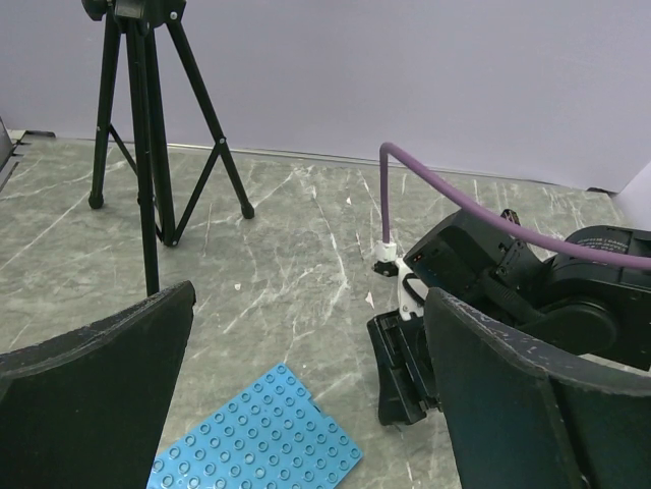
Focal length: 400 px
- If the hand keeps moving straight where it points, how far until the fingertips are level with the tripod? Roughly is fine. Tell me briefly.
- 241 millimeters or so.
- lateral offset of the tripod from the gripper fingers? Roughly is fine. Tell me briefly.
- Probably 143 millimeters to the left.
